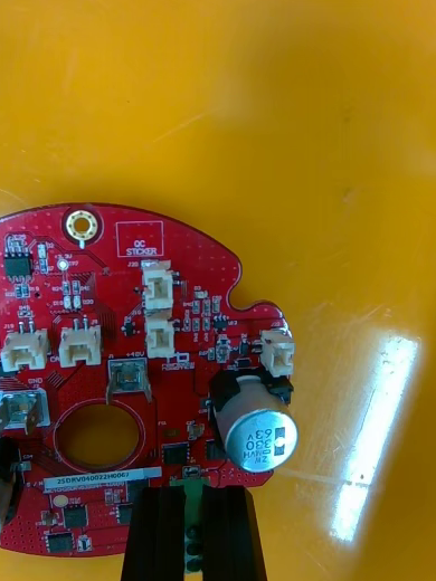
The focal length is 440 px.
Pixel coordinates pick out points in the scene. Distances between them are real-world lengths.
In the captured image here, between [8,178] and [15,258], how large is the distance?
2.0 cm

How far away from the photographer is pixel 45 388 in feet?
0.316

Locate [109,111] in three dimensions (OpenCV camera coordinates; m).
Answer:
(-0.024, -0.040, 0.097)

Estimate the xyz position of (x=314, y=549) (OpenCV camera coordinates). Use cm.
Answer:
(2.8, 7.4, 12.5)

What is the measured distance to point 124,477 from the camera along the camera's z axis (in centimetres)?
10.7

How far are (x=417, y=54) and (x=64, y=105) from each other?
0.085m

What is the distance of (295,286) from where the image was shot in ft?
0.367

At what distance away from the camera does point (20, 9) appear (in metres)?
0.090

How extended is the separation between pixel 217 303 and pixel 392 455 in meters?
0.070

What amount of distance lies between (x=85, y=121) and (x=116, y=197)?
18 millimetres

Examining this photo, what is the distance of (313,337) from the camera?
115 millimetres

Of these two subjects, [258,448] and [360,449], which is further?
[360,449]

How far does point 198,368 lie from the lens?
10.4 centimetres

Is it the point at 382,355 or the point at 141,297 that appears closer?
the point at 141,297

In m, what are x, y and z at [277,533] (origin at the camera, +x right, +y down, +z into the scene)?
(0.017, 0.068, 0.122)

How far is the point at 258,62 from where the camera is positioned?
10.2 cm

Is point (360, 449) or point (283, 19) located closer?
point (283, 19)

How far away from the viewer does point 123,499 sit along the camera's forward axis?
0.353 ft

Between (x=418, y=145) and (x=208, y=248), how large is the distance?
61 millimetres

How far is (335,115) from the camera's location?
107 millimetres

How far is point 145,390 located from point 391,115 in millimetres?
89
